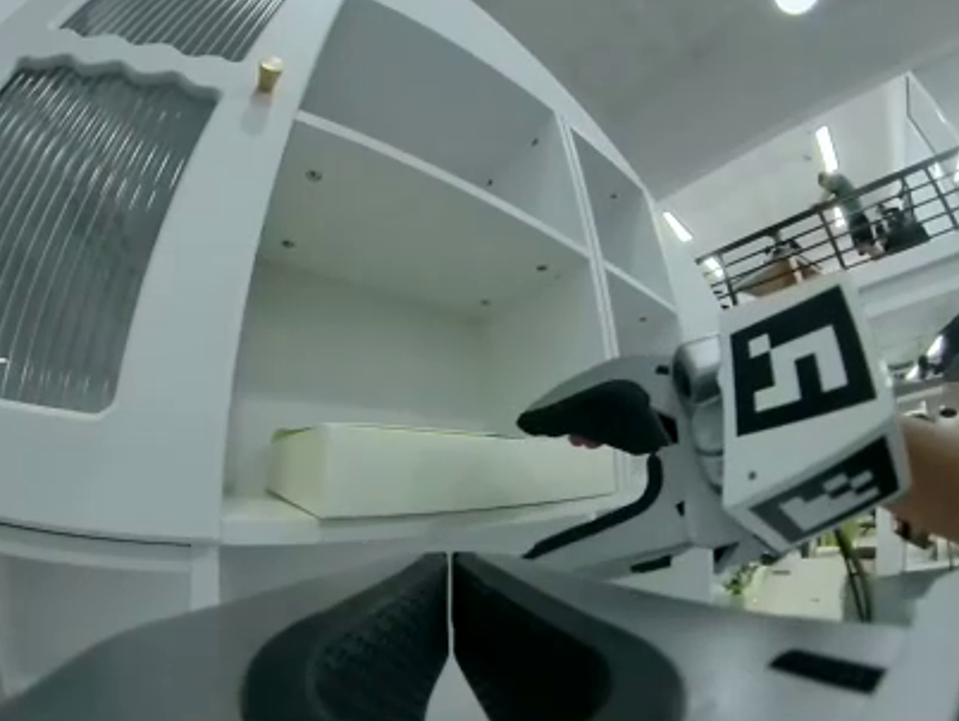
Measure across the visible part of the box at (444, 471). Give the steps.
Real size ~ 5.8 cm
Edge pixels: (444, 430), (444, 514)
Size in the image = 514 - 430 = 84 px
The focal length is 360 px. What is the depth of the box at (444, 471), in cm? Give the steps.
Distance = focal length * real size / size in the image = 360 * 5.8 / 84 = 24.9 cm
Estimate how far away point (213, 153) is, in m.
0.197
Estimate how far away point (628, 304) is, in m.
0.578
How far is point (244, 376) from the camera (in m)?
0.410
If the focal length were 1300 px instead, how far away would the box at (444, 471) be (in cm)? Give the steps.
Distance = focal length * real size / size in the image = 1300 * 5.8 / 84 = 89.8 cm
